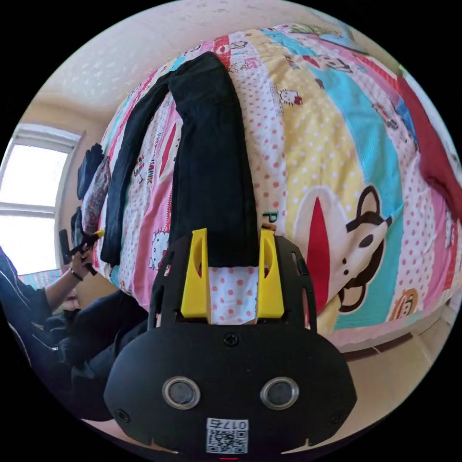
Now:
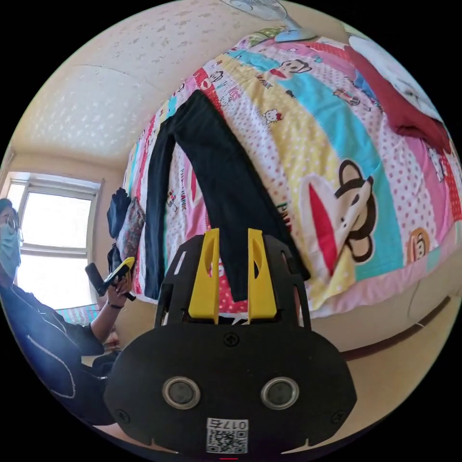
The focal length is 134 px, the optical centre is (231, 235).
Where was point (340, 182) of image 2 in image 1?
[357, 211]
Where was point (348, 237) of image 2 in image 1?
[345, 286]
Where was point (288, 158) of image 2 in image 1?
[295, 153]
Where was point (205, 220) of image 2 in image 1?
[168, 204]
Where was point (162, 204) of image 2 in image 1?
[129, 170]
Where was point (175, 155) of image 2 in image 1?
[157, 115]
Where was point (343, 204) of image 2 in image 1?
[352, 241]
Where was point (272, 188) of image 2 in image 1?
[262, 187]
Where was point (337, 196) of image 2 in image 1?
[348, 229]
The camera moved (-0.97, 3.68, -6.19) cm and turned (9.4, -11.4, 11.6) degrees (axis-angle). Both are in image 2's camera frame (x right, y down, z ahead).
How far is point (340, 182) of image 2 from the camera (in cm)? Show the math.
Match in image 1: (357, 211)
Lens distortion: too large to triangulate
Depth ≈ 14.3 cm
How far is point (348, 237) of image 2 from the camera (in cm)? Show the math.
Match in image 1: (345, 286)
Lens distortion: too large to triangulate
Depth ≈ 13.3 cm
